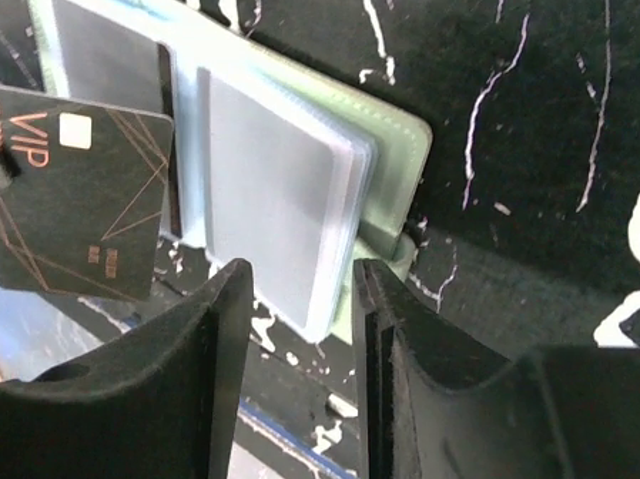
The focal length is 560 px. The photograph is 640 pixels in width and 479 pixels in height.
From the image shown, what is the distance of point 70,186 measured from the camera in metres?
0.176

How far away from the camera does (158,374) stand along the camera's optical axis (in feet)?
0.250

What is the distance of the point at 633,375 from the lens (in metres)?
0.034

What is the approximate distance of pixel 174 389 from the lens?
0.258 feet

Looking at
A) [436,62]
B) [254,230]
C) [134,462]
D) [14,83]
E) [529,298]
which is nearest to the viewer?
[134,462]

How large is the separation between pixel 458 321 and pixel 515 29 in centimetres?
9.6

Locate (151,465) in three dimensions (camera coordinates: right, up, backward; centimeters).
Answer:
(-2.0, -2.7, -6.9)

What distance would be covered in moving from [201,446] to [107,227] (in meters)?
0.114

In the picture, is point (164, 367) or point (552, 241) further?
point (552, 241)

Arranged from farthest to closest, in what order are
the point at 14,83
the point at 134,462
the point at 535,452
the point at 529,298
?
the point at 14,83 > the point at 529,298 > the point at 134,462 > the point at 535,452

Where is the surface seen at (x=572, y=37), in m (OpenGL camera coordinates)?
(0.051, 0.041, -0.109)

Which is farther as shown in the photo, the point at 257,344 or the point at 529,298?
the point at 257,344

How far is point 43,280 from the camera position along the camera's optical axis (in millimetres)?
203

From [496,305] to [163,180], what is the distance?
110mm

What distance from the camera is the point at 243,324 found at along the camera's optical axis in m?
0.144

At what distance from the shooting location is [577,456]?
1.38 inches

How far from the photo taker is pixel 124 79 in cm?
18.5

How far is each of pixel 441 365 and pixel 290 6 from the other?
4.13 inches

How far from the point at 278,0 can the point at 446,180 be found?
0.214 ft

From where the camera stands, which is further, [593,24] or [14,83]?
[14,83]

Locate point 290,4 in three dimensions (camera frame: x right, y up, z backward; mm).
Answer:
(-8, 61, -143)

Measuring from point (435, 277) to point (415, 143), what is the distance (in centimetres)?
4.9

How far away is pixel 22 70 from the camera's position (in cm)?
24.2
